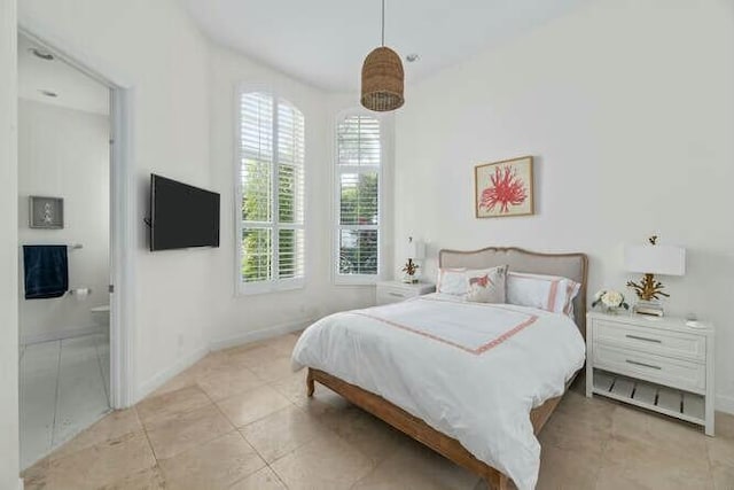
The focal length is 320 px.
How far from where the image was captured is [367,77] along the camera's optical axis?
2.12 metres

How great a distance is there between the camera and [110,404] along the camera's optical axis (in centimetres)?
237

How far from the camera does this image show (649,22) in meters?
2.59

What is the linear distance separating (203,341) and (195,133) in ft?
7.17

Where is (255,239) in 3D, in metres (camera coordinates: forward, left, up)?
(3.91, 1.38, 0.07)

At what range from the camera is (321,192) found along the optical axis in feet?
15.0

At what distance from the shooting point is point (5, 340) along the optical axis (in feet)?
4.63

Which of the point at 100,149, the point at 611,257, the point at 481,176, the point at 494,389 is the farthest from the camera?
the point at 100,149

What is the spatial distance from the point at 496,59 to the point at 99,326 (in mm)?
6101

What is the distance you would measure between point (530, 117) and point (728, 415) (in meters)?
2.87

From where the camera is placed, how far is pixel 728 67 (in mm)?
2277

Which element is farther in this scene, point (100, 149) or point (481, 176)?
point (100, 149)

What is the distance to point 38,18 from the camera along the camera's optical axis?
167 centimetres

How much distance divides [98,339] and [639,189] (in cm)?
611

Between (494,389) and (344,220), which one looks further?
(344,220)

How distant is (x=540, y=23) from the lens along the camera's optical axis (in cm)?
313

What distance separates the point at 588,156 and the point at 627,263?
105cm

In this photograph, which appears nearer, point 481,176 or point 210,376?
point 210,376

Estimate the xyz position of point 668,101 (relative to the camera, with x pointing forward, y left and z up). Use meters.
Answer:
(2.51, -2.39, 1.14)

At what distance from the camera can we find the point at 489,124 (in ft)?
11.7

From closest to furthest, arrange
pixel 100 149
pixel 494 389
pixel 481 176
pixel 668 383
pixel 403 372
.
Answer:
pixel 494 389, pixel 403 372, pixel 668 383, pixel 481 176, pixel 100 149

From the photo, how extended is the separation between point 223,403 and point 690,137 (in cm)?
415

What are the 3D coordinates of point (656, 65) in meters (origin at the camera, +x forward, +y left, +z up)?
(2.56, -2.35, 1.45)
